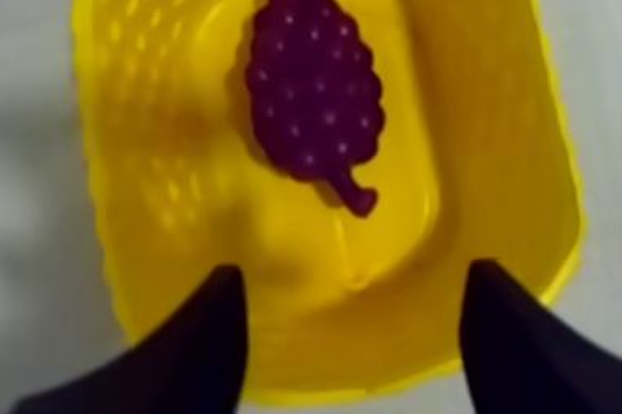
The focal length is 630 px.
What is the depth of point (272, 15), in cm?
31.3
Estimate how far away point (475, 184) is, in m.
0.326
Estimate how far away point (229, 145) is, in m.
0.351
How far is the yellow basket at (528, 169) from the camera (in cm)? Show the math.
Actual size ≈ 19.1 cm
Edges: (89, 173), (553, 68)
Size in pixels = √((553 - 89)² + (173 - 68)²) = 476 px
Distance = focal length · actual size / size in pixels = 630 · 19.1 / 476 = 25.3 cm
